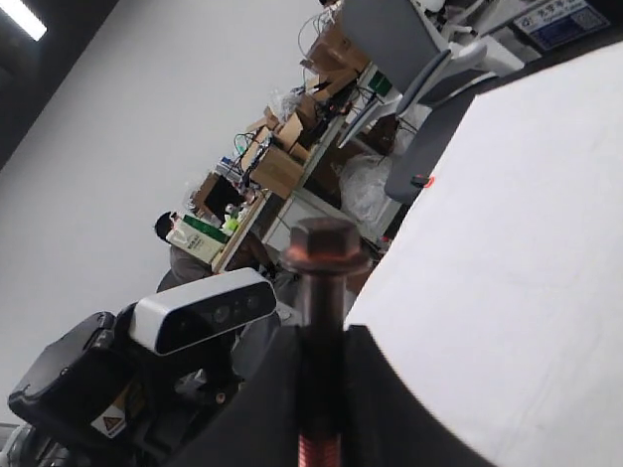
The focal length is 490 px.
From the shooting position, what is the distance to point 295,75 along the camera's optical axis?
3498mm

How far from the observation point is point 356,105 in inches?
83.53

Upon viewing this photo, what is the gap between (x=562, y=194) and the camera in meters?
0.454

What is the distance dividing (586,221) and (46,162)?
145.30 inches

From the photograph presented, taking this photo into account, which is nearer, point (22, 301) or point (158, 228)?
point (158, 228)

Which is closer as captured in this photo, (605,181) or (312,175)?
(605,181)

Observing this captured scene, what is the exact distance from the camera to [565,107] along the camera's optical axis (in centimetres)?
52.4

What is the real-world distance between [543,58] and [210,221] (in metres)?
2.542

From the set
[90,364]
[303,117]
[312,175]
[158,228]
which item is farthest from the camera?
[158,228]

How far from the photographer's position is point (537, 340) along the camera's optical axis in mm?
386

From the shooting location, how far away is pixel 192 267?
2897 millimetres

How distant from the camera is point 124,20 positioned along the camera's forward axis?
11.131 feet

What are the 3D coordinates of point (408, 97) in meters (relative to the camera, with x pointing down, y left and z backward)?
(-0.361, -0.259, -1.279)

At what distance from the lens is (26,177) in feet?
11.230

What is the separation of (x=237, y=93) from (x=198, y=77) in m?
0.299

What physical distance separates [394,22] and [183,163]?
2.427 m

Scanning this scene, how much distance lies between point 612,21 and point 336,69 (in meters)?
1.664

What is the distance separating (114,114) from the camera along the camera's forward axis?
3.438m

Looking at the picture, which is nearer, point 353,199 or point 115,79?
point 353,199

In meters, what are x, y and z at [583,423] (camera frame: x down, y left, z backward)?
(0.121, -0.173, -0.315)

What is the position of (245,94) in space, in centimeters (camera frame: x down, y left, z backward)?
(-100.2, 47.4, -349.4)

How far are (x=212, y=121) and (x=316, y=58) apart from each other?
1.523m

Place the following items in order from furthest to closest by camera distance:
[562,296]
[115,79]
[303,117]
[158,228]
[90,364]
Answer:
[115,79] > [158,228] > [303,117] > [562,296] > [90,364]
